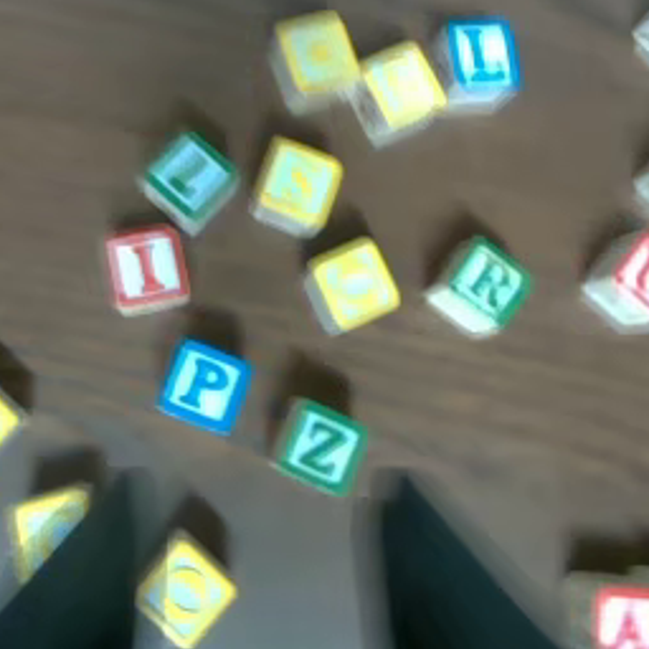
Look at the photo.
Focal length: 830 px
Width of the green block at column 323, row 437 greater than 2 centimetres? Write 1 for yes and 0 for no.
1
How much jaw opening does the blue block at column 209, row 376 require?
3.2 centimetres
